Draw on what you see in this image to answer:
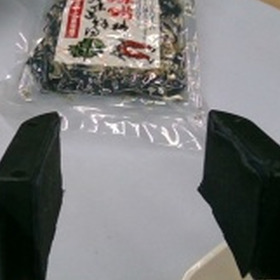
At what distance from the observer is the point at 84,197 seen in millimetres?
273

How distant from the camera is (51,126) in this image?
9.4 cm

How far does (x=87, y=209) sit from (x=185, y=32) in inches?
9.15

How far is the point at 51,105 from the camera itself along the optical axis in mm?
336

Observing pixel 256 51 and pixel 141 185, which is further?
pixel 256 51

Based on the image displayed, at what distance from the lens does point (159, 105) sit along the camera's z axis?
0.336m

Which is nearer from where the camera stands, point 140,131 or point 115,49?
point 140,131

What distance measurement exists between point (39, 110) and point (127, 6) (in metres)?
0.173

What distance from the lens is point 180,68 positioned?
363 millimetres

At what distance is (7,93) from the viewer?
343 millimetres

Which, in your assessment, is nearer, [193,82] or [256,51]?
[193,82]

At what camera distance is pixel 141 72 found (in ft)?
1.156

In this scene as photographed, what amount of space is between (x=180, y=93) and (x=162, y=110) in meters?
0.024

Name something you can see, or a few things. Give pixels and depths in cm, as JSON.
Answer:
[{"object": "bag", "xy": [112, 37], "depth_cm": 38.3}]

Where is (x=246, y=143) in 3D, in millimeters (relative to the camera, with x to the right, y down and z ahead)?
(24, 1, 88)

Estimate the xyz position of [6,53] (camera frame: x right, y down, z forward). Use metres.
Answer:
(-0.142, -0.092, 0.385)

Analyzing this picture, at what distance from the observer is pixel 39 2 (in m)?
0.460

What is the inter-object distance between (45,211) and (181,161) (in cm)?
22.7
